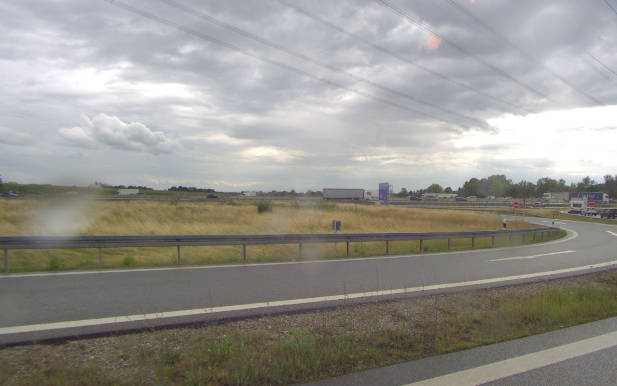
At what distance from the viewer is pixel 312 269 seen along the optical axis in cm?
950

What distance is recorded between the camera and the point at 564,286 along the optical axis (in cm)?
783

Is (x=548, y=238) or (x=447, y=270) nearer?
(x=447, y=270)

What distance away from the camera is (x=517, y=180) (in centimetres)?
5185

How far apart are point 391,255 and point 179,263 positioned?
657cm

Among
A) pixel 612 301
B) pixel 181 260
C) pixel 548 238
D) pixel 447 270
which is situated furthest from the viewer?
pixel 548 238

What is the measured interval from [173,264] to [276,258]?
3.10 metres

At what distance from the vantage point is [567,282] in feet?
24.8

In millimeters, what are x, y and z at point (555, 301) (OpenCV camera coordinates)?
(4076, 1716, 6338)

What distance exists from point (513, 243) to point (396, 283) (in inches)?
559

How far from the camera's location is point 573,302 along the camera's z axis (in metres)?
6.39

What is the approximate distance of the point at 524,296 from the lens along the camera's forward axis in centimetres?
615

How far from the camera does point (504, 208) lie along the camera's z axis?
5244cm

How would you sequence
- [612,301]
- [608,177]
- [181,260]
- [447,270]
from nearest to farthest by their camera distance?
1. [612,301]
2. [447,270]
3. [181,260]
4. [608,177]

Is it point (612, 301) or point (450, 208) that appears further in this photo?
point (450, 208)

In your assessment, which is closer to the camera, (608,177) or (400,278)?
(400,278)

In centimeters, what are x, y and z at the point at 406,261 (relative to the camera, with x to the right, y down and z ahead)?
(285, 193, 1142)

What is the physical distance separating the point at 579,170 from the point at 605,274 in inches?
2008

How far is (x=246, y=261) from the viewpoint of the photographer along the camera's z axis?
11.3m

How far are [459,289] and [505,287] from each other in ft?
3.00

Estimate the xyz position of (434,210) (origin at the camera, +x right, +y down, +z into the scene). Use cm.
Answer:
(1610, 214, 5002)

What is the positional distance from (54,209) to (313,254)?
80.1 feet

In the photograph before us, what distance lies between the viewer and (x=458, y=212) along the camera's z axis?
48184mm
